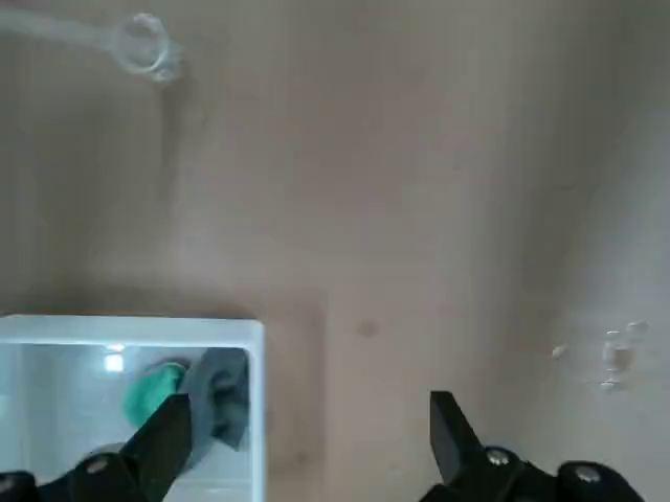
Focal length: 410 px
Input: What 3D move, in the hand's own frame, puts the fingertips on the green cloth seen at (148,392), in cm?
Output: The TCP reaches the green cloth seen at (148,392) after a tool-frame translation of 21 centimeters left, 15 centimeters down and 30 centimeters forward.
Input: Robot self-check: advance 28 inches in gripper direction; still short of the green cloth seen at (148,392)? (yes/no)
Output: No.
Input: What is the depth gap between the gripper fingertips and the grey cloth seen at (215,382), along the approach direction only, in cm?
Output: I'd say 29 centimeters.
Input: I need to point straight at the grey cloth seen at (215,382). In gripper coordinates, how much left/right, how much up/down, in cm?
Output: The alignment correction needed for the grey cloth seen at (215,382) in gripper coordinates is 13 centimeters left and 13 centimeters down.
